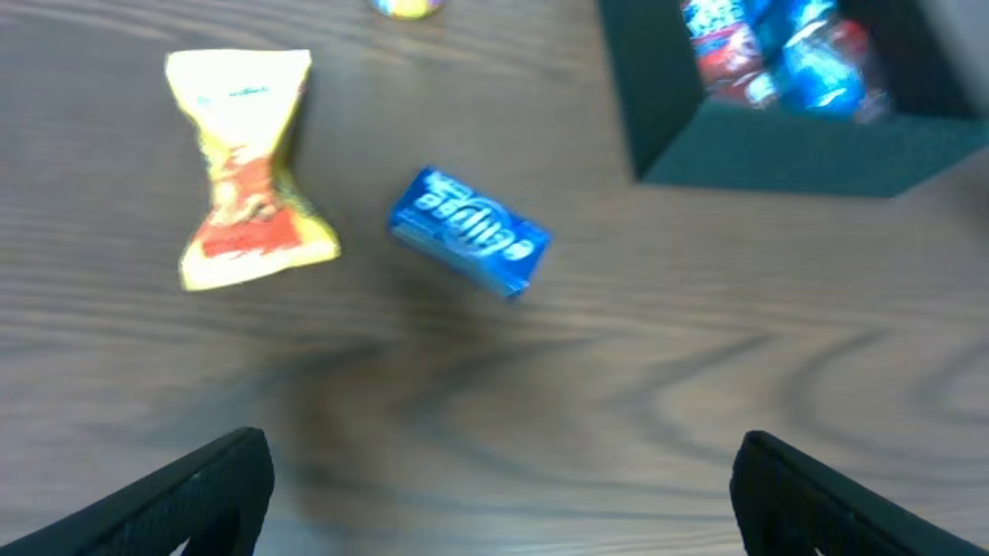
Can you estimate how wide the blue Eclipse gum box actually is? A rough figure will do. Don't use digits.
four centimetres

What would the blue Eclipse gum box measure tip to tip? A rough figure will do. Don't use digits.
eight centimetres

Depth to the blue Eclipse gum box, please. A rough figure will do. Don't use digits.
twenty-five centimetres

